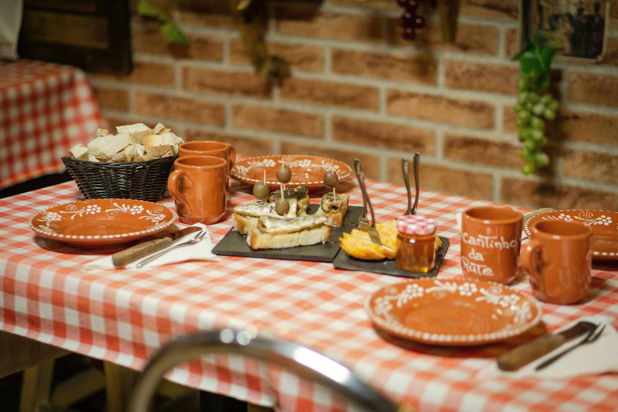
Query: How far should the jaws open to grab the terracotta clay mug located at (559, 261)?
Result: Around 0.08 meters across.
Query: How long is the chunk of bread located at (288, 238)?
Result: 0.12 meters.
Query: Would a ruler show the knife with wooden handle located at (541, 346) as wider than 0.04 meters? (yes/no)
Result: no
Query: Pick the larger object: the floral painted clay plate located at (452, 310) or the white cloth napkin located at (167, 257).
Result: The floral painted clay plate is larger.
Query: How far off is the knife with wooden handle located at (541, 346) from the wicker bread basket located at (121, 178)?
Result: approx 0.72 meters
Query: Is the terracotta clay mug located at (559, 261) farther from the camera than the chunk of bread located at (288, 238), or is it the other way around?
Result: The chunk of bread is further away.
